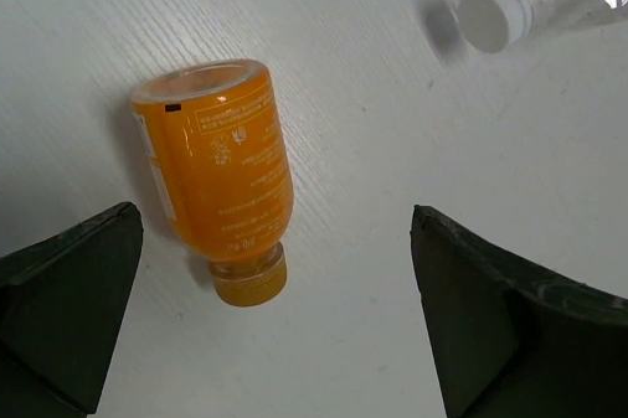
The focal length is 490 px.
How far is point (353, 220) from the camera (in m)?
0.302
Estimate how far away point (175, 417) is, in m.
0.272
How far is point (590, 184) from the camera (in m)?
0.376
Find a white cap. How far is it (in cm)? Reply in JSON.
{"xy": [494, 13], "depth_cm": 26.8}
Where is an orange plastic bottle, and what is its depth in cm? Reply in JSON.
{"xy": [207, 118], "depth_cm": 19.4}
